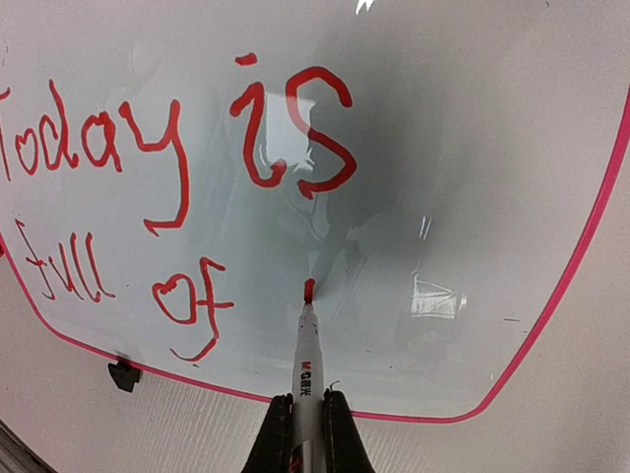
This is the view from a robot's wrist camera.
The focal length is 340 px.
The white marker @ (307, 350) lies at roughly 4.8 inches from the camera.
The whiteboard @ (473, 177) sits 4.4 inches from the camera.
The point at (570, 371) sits 8.8 inches from the camera.
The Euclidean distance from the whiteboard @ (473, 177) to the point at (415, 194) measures 0.9 inches.
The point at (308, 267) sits 5.7 inches from the camera.
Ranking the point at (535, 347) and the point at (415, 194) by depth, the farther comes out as the point at (535, 347).
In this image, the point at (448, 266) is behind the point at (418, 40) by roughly 1.6 inches.
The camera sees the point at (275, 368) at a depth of 7.4 inches.
